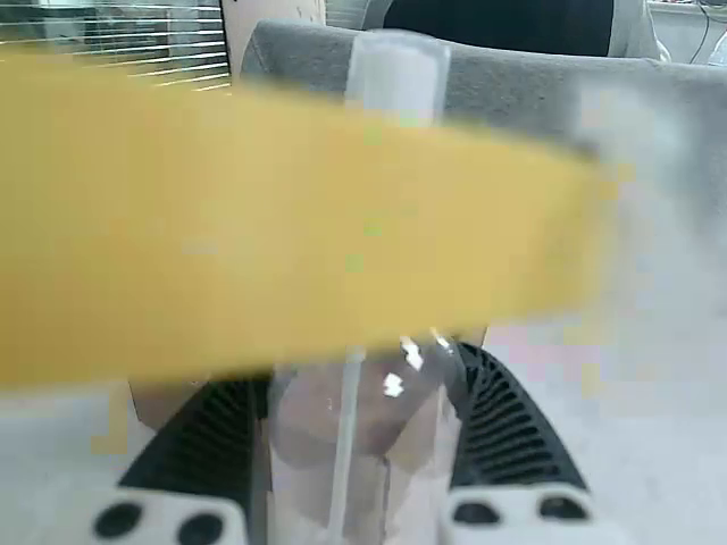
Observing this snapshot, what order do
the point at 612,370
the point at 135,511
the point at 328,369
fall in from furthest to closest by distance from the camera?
1. the point at 612,370
2. the point at 328,369
3. the point at 135,511

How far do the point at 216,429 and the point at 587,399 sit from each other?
308 millimetres

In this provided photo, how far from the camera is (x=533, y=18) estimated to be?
639 mm

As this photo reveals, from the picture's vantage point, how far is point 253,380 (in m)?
0.109

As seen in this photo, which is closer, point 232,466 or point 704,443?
point 232,466

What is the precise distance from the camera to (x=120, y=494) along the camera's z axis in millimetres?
74

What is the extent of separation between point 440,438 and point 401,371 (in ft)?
0.060

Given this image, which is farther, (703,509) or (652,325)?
(652,325)

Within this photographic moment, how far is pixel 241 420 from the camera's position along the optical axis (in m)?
0.097

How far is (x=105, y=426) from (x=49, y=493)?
0.048m

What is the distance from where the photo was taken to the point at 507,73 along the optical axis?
0.405m

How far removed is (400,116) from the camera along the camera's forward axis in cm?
8.1

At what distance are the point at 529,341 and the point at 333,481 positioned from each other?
317 mm

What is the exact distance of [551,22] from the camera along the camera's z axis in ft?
2.099

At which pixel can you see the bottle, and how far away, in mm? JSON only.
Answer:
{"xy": [352, 430], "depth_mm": 106}

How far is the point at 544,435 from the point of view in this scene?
9.2 centimetres

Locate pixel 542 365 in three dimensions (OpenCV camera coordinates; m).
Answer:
(0.123, 0.067, 0.373)

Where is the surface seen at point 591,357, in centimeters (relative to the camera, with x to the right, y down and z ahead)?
(16.3, 6.3, 38.6)
